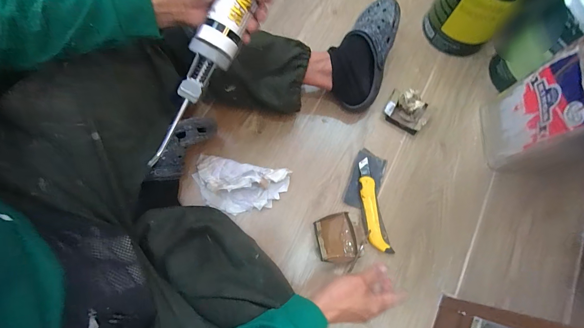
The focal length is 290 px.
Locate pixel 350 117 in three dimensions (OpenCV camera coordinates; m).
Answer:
(0.128, -0.102, 0.642)

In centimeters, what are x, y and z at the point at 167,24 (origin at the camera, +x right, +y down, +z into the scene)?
(-15.6, -17.5, 36.7)

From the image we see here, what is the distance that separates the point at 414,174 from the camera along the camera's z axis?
2.012ft

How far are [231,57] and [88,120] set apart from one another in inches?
9.34

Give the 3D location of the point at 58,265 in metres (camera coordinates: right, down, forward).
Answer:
(-0.281, 0.122, 0.352)

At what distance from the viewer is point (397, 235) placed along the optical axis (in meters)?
0.577

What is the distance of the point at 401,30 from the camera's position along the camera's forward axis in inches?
28.20

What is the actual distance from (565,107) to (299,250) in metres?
0.492

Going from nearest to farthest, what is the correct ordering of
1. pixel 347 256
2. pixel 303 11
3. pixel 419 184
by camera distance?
1. pixel 347 256
2. pixel 419 184
3. pixel 303 11

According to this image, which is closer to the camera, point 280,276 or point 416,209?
point 280,276

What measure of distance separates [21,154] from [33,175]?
0.100 ft

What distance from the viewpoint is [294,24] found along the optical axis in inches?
26.86

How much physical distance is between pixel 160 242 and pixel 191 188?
0.134 metres

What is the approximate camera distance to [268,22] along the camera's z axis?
0.669 m

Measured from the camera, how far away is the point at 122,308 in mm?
379

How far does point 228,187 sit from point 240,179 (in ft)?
0.082

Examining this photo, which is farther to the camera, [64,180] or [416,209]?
[416,209]

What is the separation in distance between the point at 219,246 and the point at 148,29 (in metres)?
0.344

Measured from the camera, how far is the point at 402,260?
0.559 metres

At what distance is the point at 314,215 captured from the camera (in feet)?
1.902

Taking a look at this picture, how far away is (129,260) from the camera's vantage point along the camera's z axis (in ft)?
1.366

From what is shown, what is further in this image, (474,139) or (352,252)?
(474,139)

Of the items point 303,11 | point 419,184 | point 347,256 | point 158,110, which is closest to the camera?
point 158,110
